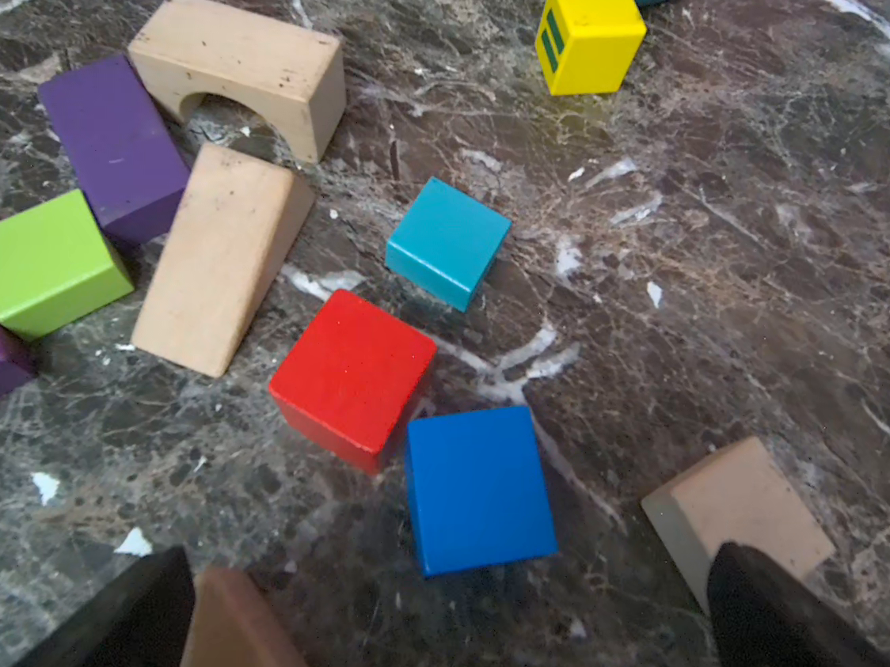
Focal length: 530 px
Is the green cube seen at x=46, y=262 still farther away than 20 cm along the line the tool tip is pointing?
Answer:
no
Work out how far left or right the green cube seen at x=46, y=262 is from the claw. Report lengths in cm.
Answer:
Something like 11.0 cm left.
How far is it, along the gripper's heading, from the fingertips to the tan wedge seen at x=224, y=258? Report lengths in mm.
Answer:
Roughly 76 mm ahead of the tips.
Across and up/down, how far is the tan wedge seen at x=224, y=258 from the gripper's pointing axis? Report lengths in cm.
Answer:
Move 6.3 cm left and 2.4 cm up.
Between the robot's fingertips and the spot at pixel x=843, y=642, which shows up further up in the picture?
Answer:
The robot's fingertips are further up in the picture.
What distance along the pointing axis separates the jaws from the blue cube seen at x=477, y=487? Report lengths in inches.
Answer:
About 0.9 in.
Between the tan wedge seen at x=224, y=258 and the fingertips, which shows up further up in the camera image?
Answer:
In the camera image, the tan wedge seen at x=224, y=258 appears further up.
